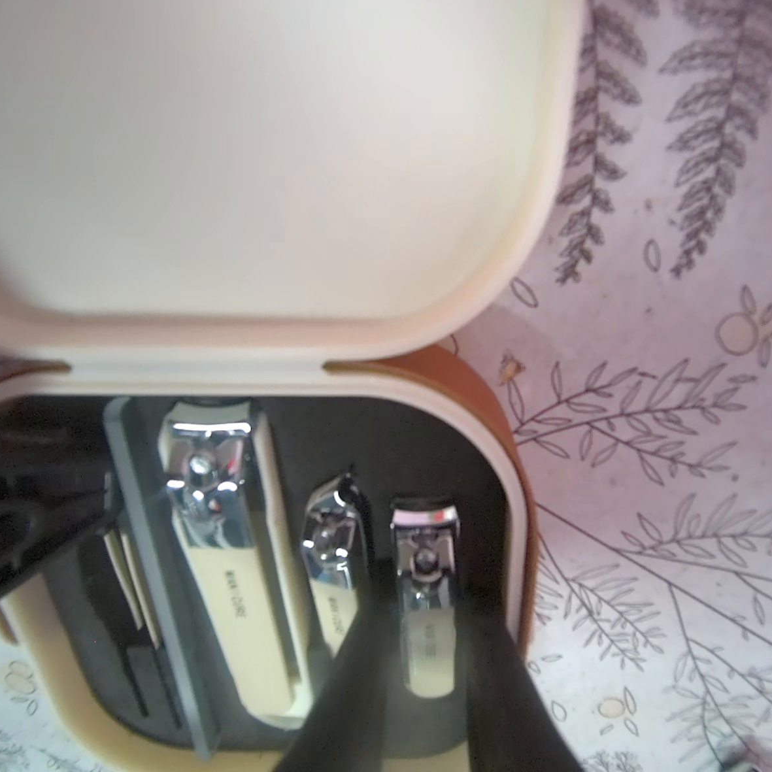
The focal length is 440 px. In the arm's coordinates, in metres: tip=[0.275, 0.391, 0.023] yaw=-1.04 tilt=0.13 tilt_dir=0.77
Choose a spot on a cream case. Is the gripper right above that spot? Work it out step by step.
Cream case: pixel (180, 190)
Going straight down, the gripper lands at: (427, 618)
Error right in the image ≈ -0.035 m
Error up in the image ≈ 0.081 m
Image right, in the arm's axes = (cos(yaw), sin(yaw)) = (cos(-1.04), sin(-1.04)) = (0.506, -0.862)
Image up, in the arm's axes = (-sin(yaw), cos(yaw)) = (0.862, 0.506)
Move = error right · image right + error up · image up = -0.035 · (0.506, -0.862) + 0.081 · (0.862, 0.506) = (0.052, 0.071) m
Goal = tip + move = (0.275, 0.391) + (0.052, 0.071) = (0.327, 0.462) m
Length of the move = √(0.052² + 0.071²) = 0.088 m
Lined up (within 0.02 m)? 0.088 ≥ 0.02, so no
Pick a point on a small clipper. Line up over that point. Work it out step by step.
Small clipper: pixel (425, 520)
Going straight down, the gripper lands at: (427, 618)
Error right in the image ≈ 0.000 m
Error up in the image ≈ 0.023 m
Image right, in the arm's axes = (cos(yaw), sin(yaw)) = (cos(-1.04), sin(-1.04)) = (0.506, -0.862)
Image up, in the arm's axes = (-sin(yaw), cos(yaw)) = (0.862, 0.506)
Move = error right · image right + error up · image up = 0.000 · (0.506, -0.862) + 0.023 · (0.862, 0.506) = (0.020, 0.012) m
Goal = tip + move = (0.275, 0.391) + (0.020, 0.012) = (0.295, 0.403) m
Length of the move = √(0.020² + 0.012²) = 0.023 m
Lined up before the move (within 0.02 m)? 0.023 ≥ 0.02, so no
